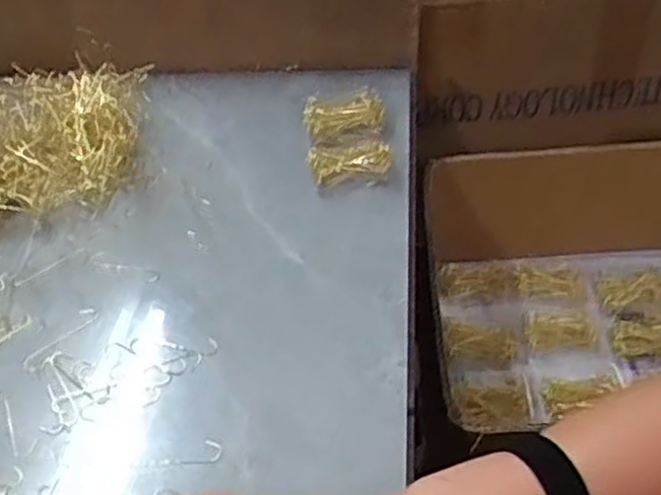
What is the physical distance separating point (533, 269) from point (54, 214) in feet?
1.72

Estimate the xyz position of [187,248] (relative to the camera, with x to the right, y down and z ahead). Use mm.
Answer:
(-119, 0, 602)

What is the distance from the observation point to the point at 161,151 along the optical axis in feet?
2.25

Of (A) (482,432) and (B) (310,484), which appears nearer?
(B) (310,484)

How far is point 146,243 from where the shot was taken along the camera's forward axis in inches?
23.83

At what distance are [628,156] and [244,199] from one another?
1.349 ft

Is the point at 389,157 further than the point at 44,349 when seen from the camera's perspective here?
Yes

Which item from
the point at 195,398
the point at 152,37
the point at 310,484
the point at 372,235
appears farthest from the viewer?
the point at 152,37

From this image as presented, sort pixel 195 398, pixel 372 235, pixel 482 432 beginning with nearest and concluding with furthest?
pixel 195 398 < pixel 482 432 < pixel 372 235

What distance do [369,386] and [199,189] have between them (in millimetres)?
276

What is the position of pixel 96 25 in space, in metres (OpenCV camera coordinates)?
(-0.255, -0.243, 0.790)

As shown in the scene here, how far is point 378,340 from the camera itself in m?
0.51

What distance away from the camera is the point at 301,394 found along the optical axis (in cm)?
48.5

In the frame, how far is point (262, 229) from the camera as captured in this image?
609 mm

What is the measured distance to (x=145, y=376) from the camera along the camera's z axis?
0.50 m

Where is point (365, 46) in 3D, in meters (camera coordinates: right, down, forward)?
(0.038, -0.222, 0.805)

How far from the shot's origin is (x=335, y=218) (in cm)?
60.8

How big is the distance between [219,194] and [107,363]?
20.6 centimetres

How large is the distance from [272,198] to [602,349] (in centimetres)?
38.6

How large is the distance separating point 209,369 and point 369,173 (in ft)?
0.76

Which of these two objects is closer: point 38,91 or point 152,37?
point 38,91

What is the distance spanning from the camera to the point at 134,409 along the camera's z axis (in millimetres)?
478

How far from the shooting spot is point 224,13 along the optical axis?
76.6 cm
